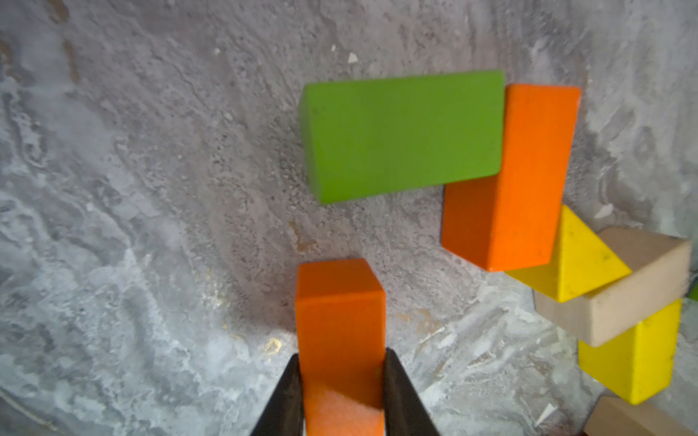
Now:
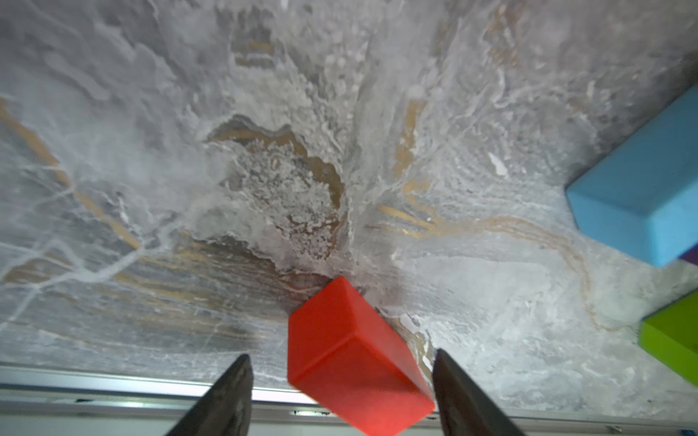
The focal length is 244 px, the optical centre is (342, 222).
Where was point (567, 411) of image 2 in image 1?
out of view
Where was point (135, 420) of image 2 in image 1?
out of view
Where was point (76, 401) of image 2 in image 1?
out of view
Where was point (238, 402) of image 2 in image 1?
on the gripper
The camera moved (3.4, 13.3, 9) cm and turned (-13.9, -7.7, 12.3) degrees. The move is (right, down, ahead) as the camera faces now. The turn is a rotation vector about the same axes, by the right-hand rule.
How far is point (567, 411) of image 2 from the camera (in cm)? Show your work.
In image 1: out of view, so can't triangulate
Depth ≈ 18.2 cm
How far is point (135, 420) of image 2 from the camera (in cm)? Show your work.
In image 1: out of view, so can't triangulate
Depth ≈ 10.6 cm
